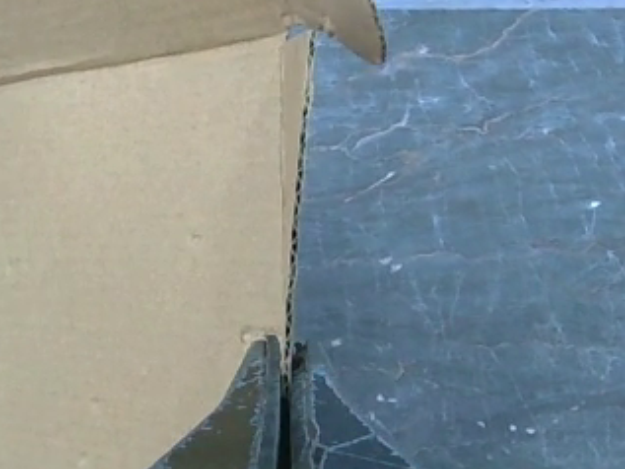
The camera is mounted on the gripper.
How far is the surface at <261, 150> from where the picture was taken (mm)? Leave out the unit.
180
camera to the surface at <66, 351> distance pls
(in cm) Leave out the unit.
20.8
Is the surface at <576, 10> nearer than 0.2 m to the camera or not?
No.
